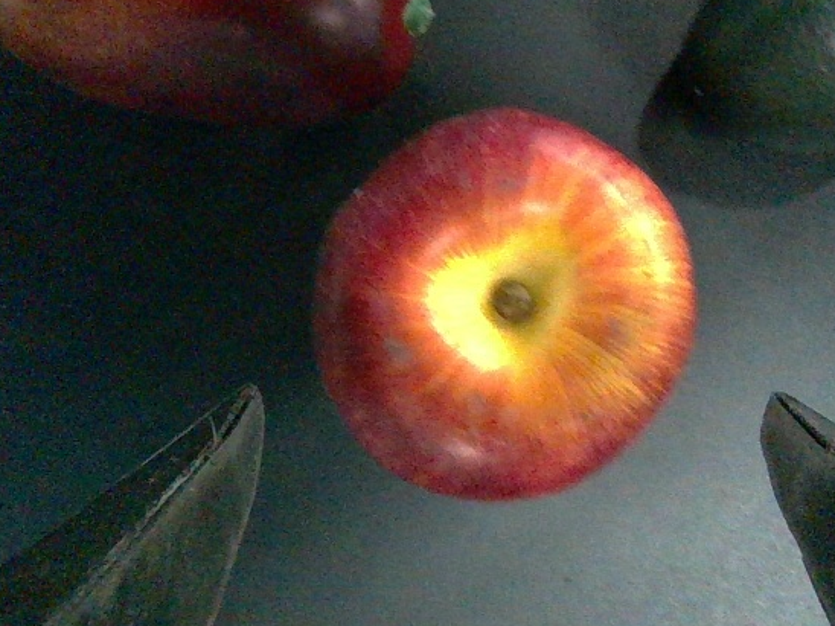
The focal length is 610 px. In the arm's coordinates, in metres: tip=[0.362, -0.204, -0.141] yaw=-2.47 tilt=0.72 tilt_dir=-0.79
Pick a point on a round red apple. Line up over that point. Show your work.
Round red apple: at (506, 303)
Where the gripper would land: (509, 411)
Error right in the picture ≈ -0.001 m
Error up in the picture ≈ 0.018 m
Picture right, in the arm's axes = (cos(yaw), sin(yaw)) = (cos(-2.47), sin(-2.47)) = (-0.783, -0.622)
Picture up, in the arm's axes = (-sin(yaw), cos(yaw)) = (0.622, -0.783)
Move = error right × picture right + error up × picture up = -0.001 × (-0.783, -0.622) + 0.018 × (0.622, -0.783) = (0.012, -0.013) m
Goal = tip + move = (0.362, -0.204) + (0.012, -0.013) = (0.374, -0.217) m
Length of the move = √(0.012² + (-0.013)²) = 0.018 m
Lined up already (within 0.02 m)? 0.018 < 0.02, so yes
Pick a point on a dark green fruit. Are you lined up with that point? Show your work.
Dark green fruit: at (828, 23)
Where the gripper would land: (509, 411)
Error right in the picture ≈ 0.064 m
Error up in the picture ≈ 0.076 m
Picture right, in the arm's axes = (cos(yaw), sin(yaw)) = (cos(-2.47), sin(-2.47)) = (-0.783, -0.622)
Picture up, in the arm's axes = (-sin(yaw), cos(yaw)) = (0.622, -0.783)
Move = error right × picture right + error up × picture up = 0.064 × (-0.783, -0.622) + 0.076 × (0.622, -0.783) = (-0.003, -0.099) m
Goal = tip + move = (0.362, -0.204) + (-0.003, -0.099) = (0.359, -0.303) m
Length of the move = √((-0.003)² + (-0.099)²) = 0.099 m
Lined up (within 0.02 m)? 0.099 ≥ 0.02, so no
